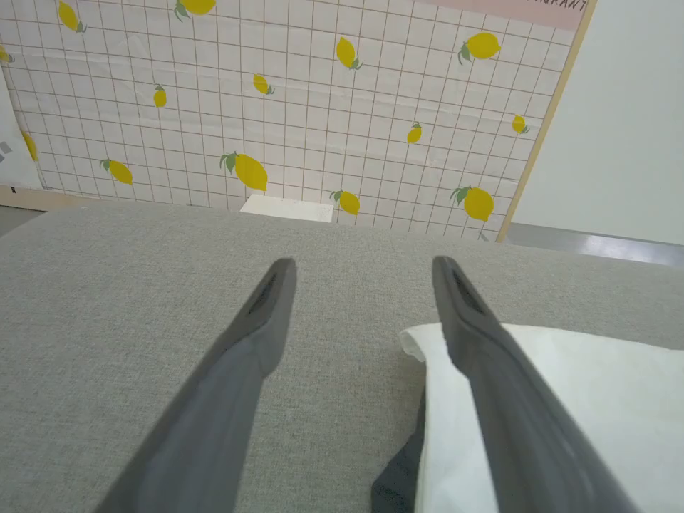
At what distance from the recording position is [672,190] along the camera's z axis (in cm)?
102.4

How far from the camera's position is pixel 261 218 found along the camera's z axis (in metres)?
0.405

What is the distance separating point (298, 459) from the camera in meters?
0.185

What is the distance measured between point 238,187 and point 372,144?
0.363 metres

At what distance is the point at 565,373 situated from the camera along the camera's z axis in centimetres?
23.2

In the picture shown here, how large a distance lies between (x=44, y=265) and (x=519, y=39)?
86.1 cm

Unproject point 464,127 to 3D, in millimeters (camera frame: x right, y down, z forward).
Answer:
(284, -299, 790)

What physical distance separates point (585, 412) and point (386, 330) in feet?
0.449

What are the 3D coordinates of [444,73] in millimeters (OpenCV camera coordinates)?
(221, -396, 729)

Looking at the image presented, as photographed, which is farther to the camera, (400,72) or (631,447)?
(400,72)

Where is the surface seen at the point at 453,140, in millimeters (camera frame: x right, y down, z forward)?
(262, -276, 807)

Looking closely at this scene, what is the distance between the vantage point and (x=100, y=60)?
0.752 meters

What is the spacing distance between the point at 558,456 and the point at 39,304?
33.0cm

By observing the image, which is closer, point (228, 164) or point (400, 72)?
point (400, 72)

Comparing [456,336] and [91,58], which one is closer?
[456,336]

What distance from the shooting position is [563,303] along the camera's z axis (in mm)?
314

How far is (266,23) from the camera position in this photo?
69.7 cm

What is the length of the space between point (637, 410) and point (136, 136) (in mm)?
1020

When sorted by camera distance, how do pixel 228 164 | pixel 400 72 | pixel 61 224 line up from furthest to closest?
pixel 228 164, pixel 400 72, pixel 61 224

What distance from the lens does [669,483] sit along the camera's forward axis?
186mm

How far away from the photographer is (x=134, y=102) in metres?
0.803

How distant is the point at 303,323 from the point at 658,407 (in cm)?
25.0

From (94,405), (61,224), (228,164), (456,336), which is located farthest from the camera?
(228,164)
